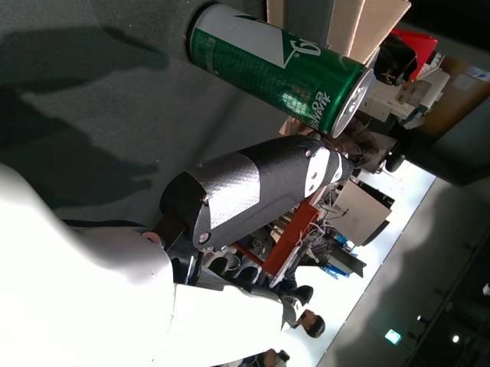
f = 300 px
Tell me how wide the can at column 318, row 86 is. [inches] 1.8 inches
Determine the length of the can at column 318, row 86. [inches] 5.3 inches
